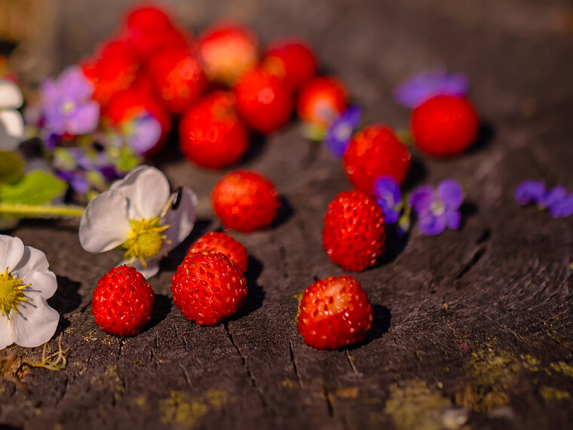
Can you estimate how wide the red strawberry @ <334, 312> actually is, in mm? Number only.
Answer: 12
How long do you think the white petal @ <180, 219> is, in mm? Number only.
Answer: 12
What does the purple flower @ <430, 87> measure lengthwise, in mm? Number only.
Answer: 17
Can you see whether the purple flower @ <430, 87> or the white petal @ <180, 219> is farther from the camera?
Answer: purple flower
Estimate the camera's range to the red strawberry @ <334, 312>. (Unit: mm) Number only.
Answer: 130
